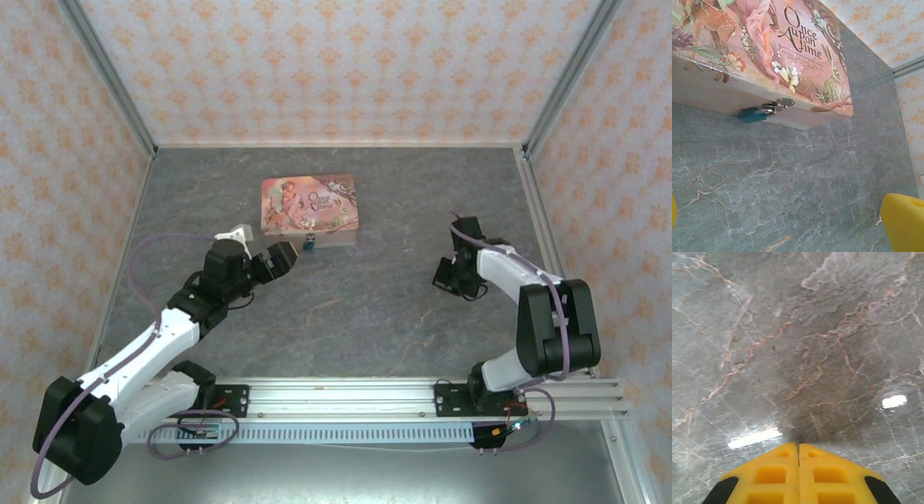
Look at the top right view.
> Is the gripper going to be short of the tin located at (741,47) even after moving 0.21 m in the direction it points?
no
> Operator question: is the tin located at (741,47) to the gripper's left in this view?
yes
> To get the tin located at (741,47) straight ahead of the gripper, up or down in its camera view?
up
